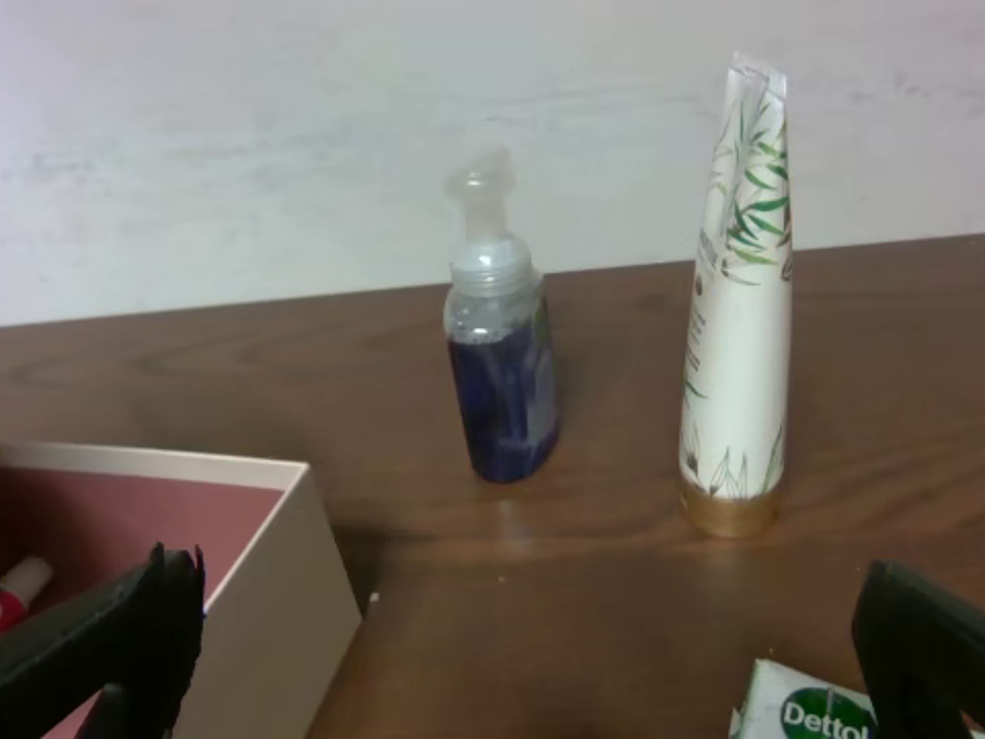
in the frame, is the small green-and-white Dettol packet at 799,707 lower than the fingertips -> yes
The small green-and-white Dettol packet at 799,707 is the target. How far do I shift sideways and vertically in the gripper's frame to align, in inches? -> right: 3.5 inches, down: 4.7 inches
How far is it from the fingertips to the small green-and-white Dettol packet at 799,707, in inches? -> roughly 6.7 inches
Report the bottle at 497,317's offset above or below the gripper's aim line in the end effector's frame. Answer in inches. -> down: 1.7 inches
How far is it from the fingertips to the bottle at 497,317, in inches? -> roughly 9.4 inches
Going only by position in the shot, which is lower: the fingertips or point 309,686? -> point 309,686
